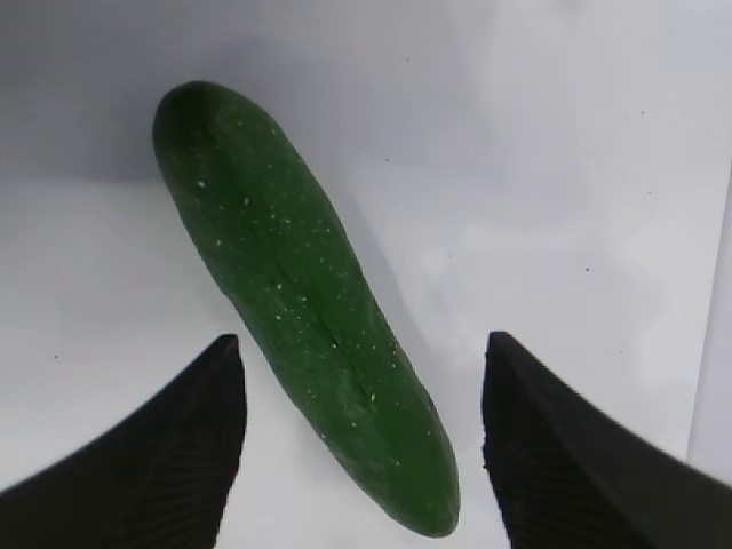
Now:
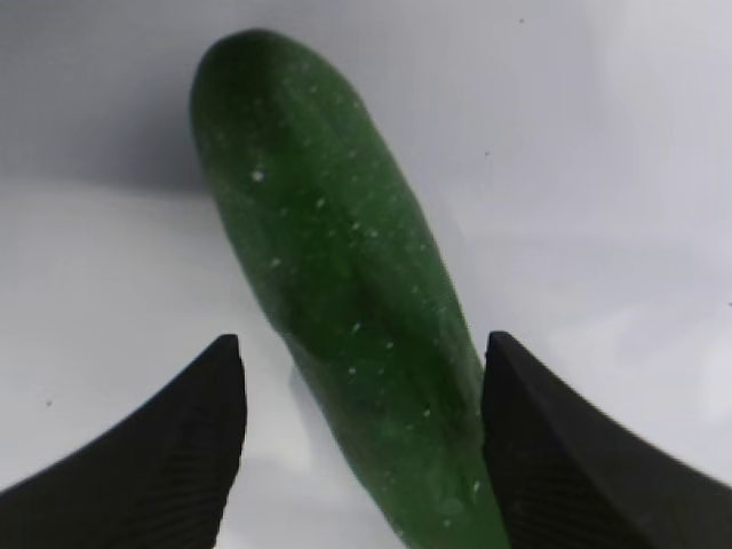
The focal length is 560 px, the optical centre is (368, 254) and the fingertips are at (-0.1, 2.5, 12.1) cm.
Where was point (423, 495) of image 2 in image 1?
[336, 405]
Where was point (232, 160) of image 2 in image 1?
[183, 173]
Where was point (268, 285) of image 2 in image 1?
[215, 259]
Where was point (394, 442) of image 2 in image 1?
[312, 368]
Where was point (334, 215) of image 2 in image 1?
[257, 209]
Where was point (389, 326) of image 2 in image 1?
[303, 286]
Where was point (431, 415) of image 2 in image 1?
[338, 347]
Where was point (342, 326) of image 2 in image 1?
[269, 286]
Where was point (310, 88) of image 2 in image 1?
[237, 122]
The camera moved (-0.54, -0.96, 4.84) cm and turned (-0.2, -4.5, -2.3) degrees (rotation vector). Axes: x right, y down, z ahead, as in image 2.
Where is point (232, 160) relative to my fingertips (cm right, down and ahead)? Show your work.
In image 1: (183, 173)
Lens distortion: small
Corrected for the turn = (183, 173) rotated by (0.2, 4.5, 2.3) degrees = (234, 166)
Parallax in y = 166 − 160 = 6 px, too small to triangulate
Depth ≈ 11.3 cm
Right of the camera = (x − centre x) × depth / focal length = (232 − 368) × 11.3 / 560 = -2.7 cm
Down from the camera = (y − centre y) × depth / focal length = (160 − 254) × 11.3 / 560 = -1.9 cm
Offset = (right, down, depth) − fingertips = (-2.7, -1.9, 11.3) − (-0.1, 2.5, 12.1) = (-2.6, -4.4, -0.8) cm
Between the fingers? no
